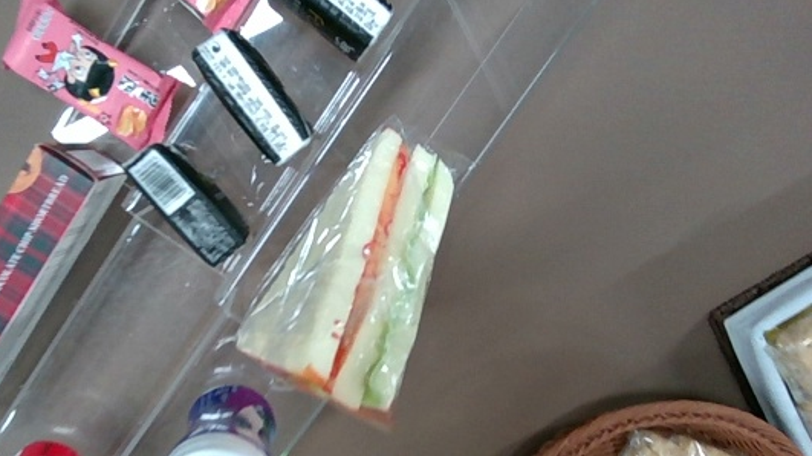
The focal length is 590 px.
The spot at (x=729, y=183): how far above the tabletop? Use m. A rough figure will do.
0.00 metres.
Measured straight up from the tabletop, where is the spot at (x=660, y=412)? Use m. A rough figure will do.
0.06 metres.
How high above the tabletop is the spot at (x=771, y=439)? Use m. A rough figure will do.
0.06 metres.
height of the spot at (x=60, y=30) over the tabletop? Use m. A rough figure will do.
0.07 metres.
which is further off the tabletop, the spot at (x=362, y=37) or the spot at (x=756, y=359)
The spot at (x=362, y=37).
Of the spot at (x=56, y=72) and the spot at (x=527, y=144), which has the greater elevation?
The spot at (x=56, y=72).
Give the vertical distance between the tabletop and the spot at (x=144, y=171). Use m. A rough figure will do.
0.15 metres.
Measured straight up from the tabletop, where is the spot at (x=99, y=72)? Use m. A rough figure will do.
0.07 metres.
